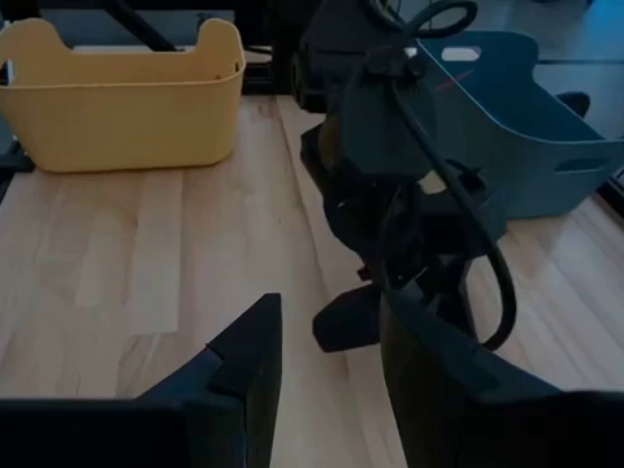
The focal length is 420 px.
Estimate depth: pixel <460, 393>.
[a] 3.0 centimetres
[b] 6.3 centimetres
b
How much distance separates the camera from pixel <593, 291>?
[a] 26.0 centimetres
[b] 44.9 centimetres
b
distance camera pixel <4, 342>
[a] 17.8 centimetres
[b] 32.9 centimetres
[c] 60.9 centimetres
b
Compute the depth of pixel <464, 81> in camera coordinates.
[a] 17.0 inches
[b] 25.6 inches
b
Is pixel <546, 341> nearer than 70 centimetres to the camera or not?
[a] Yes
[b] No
a
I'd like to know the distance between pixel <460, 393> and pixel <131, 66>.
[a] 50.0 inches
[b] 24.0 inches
b
